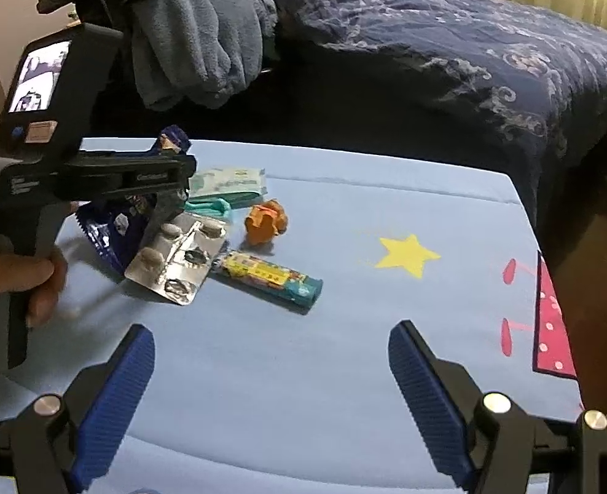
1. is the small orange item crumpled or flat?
crumpled up
2. How far is pixel <22, 351> away from pixel <117, 398>, in cm?
16.2cm.
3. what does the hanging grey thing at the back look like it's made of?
It looks like soft, fluffy fabric, similar to towelling.
4. Can you estimate how far the silver pill blister pack @ <177, 259> is from the spot @ <112, 231>, in cm?
5.5cm.
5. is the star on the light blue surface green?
No, it's yellow.
6. Could you tell me how far apart pixel <564, 17> and the colourful candy tube @ <270, 277> really are, in cm?
202.7cm.
7. Which of these is closer to the viewer: pixel <564, 17> or the spot @ <112, 231>?
The spot @ <112, 231>.
